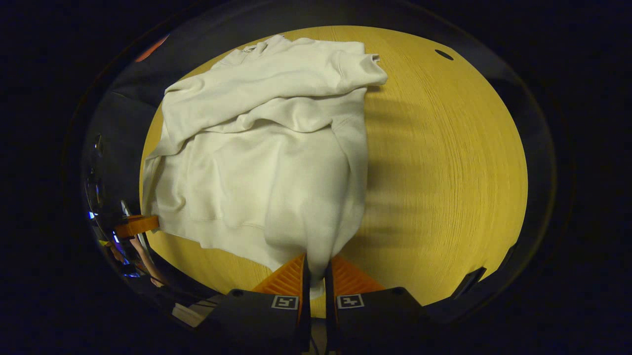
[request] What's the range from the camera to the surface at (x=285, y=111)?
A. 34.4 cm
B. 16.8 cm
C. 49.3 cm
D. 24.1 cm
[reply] B
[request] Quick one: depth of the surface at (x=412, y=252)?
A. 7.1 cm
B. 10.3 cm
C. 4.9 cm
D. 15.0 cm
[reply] D
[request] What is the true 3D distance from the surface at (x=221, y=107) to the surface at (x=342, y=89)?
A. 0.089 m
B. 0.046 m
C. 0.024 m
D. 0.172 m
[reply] D
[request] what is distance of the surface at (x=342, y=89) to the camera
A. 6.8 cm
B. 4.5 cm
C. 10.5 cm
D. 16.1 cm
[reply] D
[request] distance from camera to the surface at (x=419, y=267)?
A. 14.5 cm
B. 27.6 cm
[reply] A
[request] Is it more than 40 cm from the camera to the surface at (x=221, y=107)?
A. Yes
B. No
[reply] B
